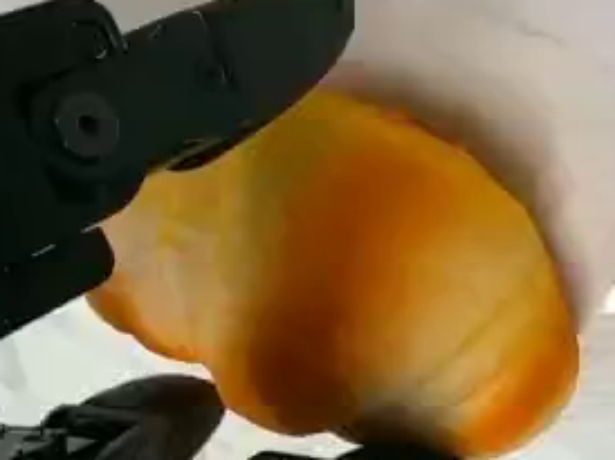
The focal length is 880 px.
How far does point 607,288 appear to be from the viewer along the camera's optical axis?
0.164m

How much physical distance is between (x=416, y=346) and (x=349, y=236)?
0.067 feet

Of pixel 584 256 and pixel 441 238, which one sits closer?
pixel 441 238

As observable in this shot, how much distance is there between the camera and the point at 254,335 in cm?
15.0

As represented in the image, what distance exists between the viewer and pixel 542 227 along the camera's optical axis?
0.161 metres

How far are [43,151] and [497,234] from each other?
2.98 inches

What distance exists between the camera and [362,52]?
151mm

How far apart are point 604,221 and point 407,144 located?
4.2cm

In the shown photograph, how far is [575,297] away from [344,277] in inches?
2.17

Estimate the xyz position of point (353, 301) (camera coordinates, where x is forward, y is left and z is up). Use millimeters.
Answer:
(140, -7, -12)

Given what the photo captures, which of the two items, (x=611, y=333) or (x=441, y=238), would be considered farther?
(x=611, y=333)

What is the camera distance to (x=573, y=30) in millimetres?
130

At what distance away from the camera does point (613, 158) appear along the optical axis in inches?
5.62

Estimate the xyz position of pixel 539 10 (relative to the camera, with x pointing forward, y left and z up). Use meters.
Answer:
(0.130, -0.033, 0.031)

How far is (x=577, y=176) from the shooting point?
14.9 centimetres

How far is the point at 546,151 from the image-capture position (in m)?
0.148

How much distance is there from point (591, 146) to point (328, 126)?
0.140ft

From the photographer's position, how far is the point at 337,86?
16.0 cm

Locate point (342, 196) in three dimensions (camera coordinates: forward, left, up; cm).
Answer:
(13.7, -0.5, 0.5)
